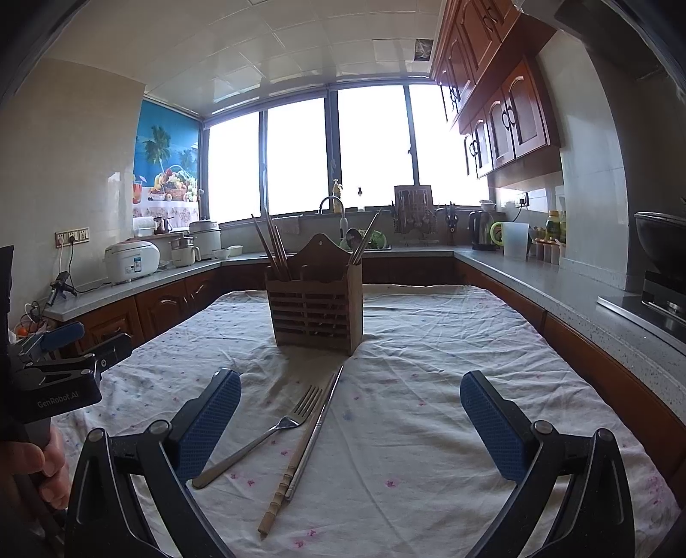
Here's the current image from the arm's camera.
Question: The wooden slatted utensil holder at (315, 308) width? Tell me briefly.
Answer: Close to 6.1 inches.

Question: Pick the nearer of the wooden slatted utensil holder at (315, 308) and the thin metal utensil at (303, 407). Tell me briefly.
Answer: The thin metal utensil, I think.

